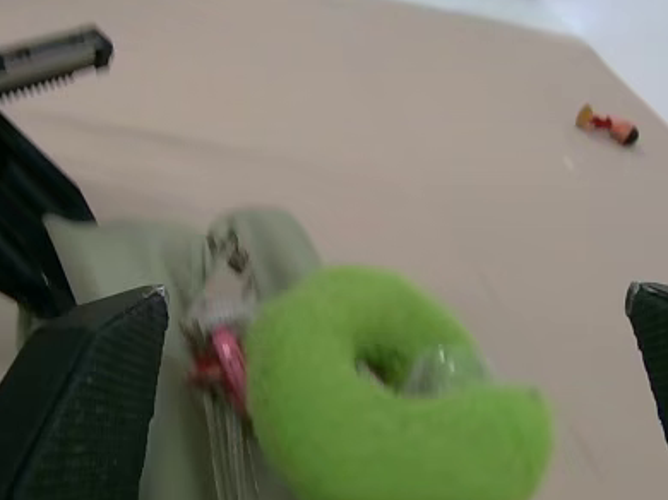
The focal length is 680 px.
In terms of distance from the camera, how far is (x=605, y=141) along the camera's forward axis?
0.656 m

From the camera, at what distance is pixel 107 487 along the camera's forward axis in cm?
7.7

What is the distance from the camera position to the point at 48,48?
0.661 ft

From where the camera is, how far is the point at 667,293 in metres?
0.094

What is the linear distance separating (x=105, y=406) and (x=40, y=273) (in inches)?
4.17

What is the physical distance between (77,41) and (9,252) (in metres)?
0.078

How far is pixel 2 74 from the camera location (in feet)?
0.612

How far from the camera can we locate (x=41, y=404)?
67 mm

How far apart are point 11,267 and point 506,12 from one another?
2.605 ft

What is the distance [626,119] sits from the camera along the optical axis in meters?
0.721

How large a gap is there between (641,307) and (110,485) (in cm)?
7.7

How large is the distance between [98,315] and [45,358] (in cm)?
1.2

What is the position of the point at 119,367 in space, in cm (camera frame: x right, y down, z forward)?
(-2.6, 1.4, 8.4)

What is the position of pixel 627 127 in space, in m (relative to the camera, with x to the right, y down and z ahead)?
(0.291, -0.121, 0.664)

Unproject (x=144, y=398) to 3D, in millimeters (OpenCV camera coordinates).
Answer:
(-26, 20, 93)

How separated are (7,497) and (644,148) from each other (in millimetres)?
719

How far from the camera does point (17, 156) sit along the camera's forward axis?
19.0 cm

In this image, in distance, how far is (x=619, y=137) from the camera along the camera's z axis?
2.179 feet
